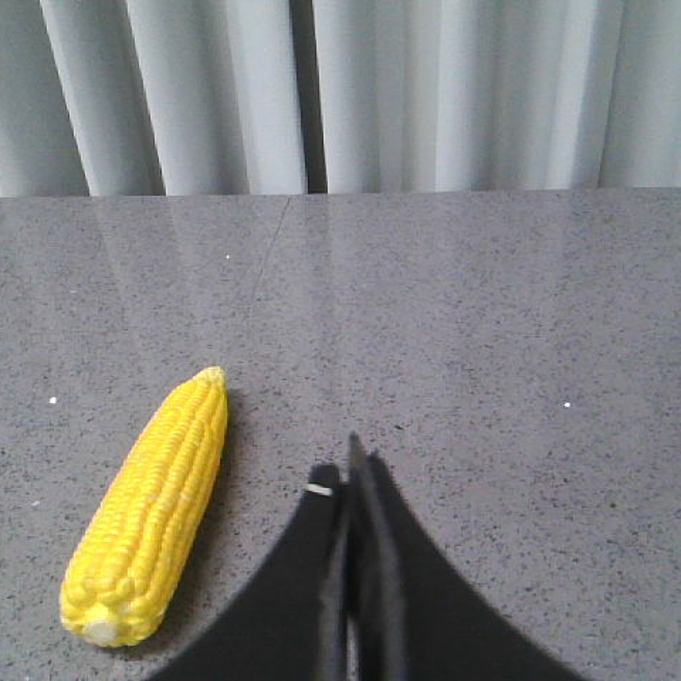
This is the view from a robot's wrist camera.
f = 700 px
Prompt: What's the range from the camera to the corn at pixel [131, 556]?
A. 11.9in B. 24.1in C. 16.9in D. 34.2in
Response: A. 11.9in

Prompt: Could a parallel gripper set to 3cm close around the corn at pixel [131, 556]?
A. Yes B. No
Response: B. No

